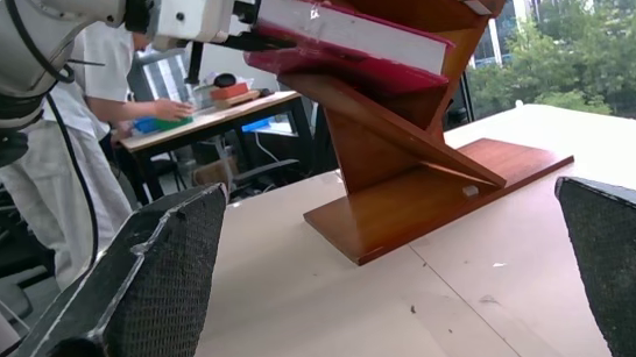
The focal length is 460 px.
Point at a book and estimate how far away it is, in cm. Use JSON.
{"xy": [383, 57], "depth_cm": 37.2}
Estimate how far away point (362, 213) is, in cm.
52.9
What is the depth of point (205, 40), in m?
0.329
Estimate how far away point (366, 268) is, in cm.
42.8
